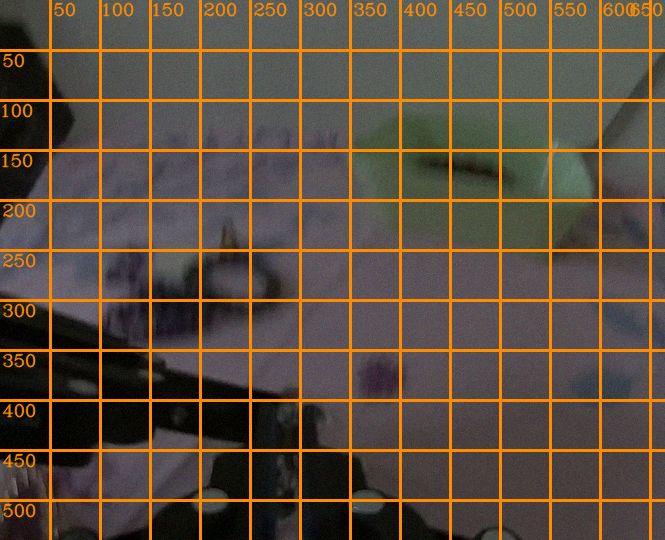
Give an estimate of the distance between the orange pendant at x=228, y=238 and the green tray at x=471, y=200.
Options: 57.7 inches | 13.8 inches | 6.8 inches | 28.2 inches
6.8 inches
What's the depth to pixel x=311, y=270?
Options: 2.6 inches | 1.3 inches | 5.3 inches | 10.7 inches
10.7 inches
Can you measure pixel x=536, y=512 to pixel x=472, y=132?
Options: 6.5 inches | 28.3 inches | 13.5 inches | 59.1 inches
13.5 inches
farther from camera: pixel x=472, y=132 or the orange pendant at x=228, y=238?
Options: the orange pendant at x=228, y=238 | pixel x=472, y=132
pixel x=472, y=132
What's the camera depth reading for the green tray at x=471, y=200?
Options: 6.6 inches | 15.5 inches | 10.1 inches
10.1 inches
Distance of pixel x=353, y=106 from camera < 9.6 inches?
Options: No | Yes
No
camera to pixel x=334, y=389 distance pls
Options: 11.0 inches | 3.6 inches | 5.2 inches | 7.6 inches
7.6 inches
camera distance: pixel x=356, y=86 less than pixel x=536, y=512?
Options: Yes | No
No
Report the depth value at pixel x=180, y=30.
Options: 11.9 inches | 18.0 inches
18.0 inches
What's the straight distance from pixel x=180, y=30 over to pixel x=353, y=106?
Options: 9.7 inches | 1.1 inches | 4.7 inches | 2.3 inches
9.7 inches
